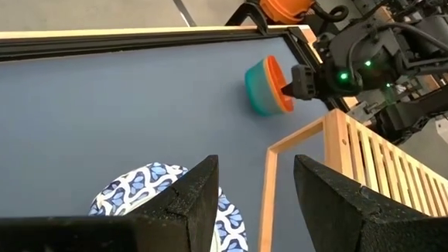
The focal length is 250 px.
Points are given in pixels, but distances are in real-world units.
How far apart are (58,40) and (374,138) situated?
1.655ft

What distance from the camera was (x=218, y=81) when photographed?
20.18 inches

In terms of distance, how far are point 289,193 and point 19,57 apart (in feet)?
1.553

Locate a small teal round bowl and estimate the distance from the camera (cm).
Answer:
(257, 86), 48.8 cm

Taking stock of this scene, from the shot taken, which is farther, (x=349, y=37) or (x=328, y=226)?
(x=349, y=37)

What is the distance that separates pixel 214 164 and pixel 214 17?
2.180 meters

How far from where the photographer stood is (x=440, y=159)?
2.920m

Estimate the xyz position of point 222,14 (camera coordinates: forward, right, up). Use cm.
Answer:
(216.0, -0.6, 97.0)

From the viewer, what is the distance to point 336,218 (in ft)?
0.232

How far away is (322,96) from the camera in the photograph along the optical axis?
44.6 cm

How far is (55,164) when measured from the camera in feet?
1.018

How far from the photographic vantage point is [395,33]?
34.2 centimetres

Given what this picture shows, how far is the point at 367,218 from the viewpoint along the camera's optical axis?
2.23 inches

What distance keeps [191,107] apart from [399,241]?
1.371ft

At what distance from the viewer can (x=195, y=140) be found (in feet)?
1.391

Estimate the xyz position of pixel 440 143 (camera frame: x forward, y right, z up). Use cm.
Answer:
(314.1, 283.2, -23.9)

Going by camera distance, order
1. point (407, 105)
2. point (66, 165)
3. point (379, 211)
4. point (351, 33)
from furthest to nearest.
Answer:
1. point (407, 105)
2. point (351, 33)
3. point (66, 165)
4. point (379, 211)

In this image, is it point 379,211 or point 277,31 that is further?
point 277,31
